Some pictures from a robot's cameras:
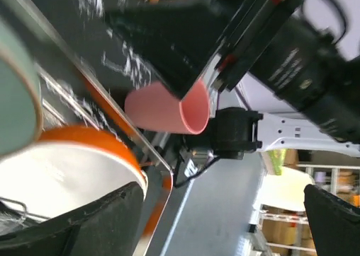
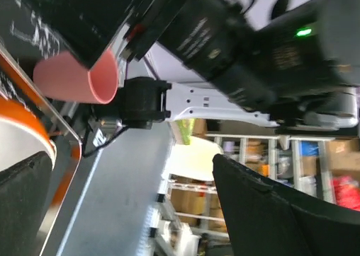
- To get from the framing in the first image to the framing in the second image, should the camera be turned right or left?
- Right
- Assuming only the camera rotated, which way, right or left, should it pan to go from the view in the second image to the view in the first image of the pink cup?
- Left
